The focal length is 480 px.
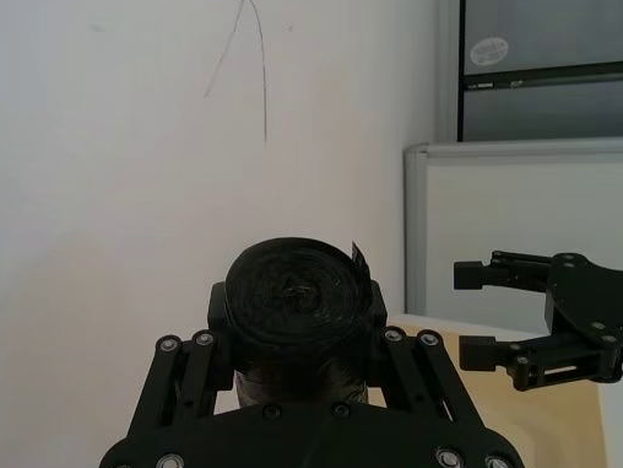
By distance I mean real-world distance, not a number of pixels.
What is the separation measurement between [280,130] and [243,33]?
9.5 cm

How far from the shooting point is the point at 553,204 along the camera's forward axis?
2.733 feet

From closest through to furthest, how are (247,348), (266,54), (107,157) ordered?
(247,348)
(107,157)
(266,54)

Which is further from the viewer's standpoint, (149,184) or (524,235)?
(524,235)

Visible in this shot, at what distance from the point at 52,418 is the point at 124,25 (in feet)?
0.68

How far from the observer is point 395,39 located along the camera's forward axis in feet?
2.49

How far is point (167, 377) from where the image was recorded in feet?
0.46

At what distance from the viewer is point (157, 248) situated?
0.30 metres

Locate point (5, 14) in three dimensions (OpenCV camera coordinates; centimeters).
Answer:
(-12.7, -9.2, 19.4)

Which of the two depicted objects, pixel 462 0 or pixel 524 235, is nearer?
pixel 524 235

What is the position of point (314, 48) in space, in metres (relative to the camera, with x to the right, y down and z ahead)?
(0.002, -0.184, 0.485)

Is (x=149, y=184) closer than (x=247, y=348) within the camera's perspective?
No

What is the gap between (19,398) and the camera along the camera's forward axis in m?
0.21

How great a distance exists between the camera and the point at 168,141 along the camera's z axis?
298mm

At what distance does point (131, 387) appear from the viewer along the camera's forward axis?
28.0 cm

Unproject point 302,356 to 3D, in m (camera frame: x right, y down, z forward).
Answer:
(-0.003, 0.037, 0.146)

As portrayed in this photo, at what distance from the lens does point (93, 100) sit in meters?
0.24

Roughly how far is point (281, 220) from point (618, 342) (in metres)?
0.29

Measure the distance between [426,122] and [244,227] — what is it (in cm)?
75.6

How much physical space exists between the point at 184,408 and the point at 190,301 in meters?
0.20

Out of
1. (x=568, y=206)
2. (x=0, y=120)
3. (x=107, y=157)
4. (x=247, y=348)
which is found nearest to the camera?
(x=247, y=348)

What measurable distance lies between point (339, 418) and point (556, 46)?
43.92 inches

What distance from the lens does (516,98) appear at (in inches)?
42.39
